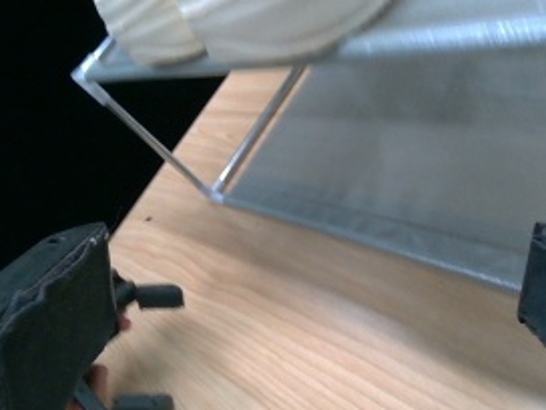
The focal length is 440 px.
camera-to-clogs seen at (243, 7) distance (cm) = 15
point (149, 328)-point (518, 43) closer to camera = point (518, 43)
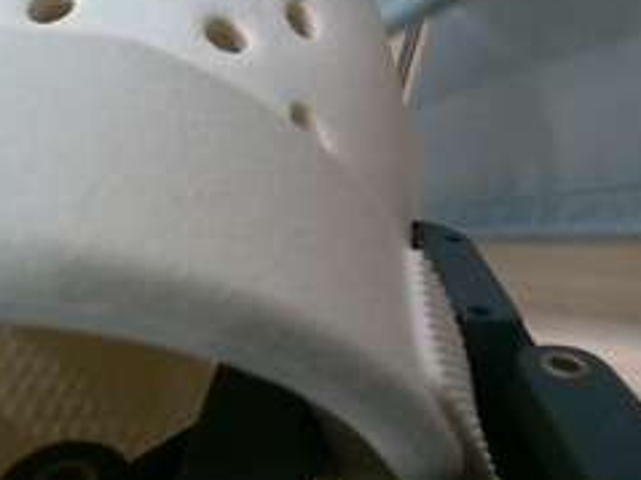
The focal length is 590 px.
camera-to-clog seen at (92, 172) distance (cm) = 5
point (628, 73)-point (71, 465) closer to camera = point (71, 465)
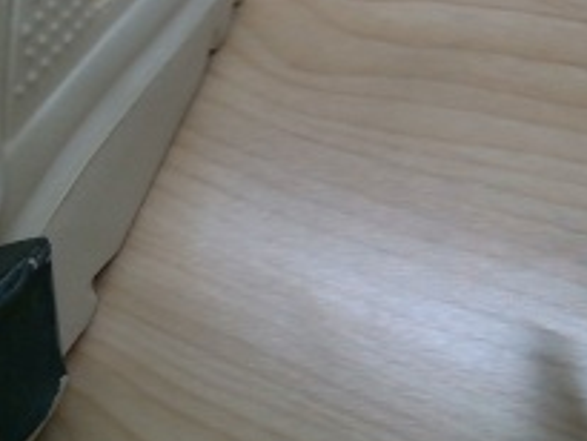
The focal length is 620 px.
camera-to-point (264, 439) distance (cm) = 11
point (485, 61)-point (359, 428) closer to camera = point (359, 428)
